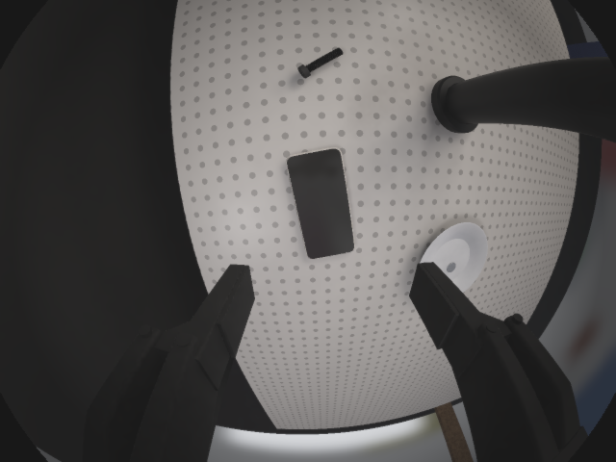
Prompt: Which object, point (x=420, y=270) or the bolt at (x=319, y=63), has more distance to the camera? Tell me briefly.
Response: The bolt at (x=319, y=63), by depth.

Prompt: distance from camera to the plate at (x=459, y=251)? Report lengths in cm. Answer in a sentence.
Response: I'd estimate 32.6 cm.

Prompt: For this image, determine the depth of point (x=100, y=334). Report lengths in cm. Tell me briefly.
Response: 29.0 cm, roughly.

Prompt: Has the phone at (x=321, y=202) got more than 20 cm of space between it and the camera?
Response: Yes

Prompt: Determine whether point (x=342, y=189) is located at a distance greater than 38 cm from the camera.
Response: No

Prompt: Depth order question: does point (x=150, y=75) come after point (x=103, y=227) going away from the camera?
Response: Yes

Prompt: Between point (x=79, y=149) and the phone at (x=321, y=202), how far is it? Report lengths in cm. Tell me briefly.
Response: roughly 53.7 cm

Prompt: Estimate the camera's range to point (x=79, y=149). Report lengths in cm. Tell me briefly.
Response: 25.5 cm or so.

